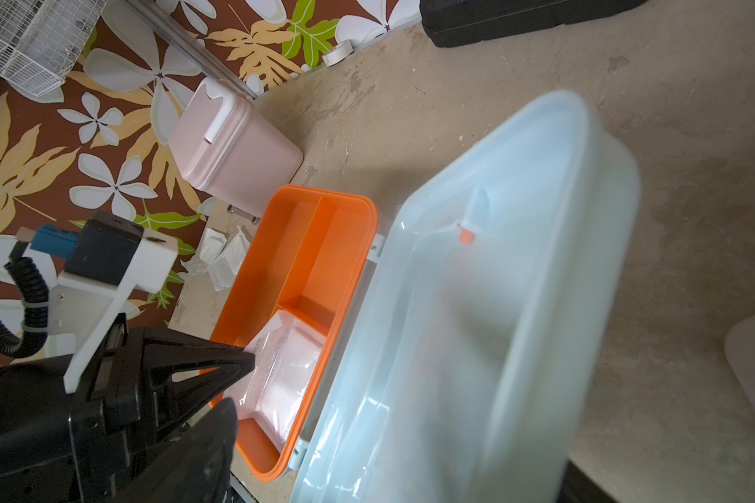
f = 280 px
For the fingers to line up with the orange tray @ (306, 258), the hand should shift 5 cm to the left.
Along where the gripper points, the separation between its tips and the orange tray is 19 cm.
